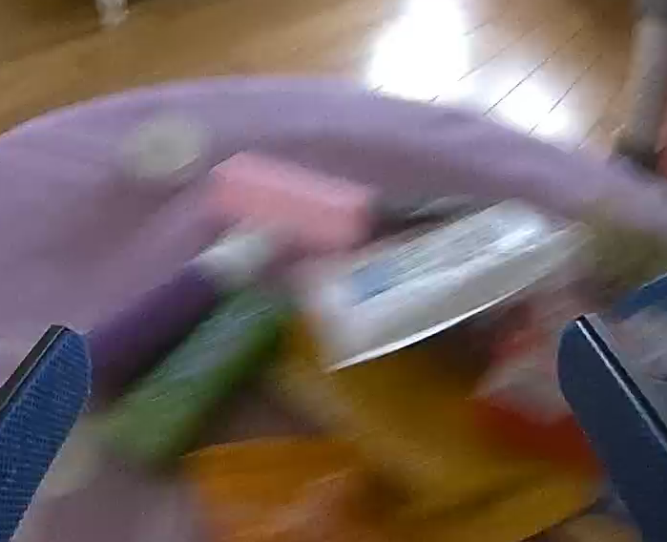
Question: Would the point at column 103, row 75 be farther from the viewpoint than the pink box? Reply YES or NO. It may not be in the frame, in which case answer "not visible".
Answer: YES

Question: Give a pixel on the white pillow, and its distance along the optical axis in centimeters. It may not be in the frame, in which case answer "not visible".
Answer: not visible

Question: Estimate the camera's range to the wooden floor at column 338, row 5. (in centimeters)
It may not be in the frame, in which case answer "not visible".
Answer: 169.9 cm

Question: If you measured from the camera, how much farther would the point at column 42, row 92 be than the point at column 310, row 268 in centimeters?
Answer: 97.7 cm

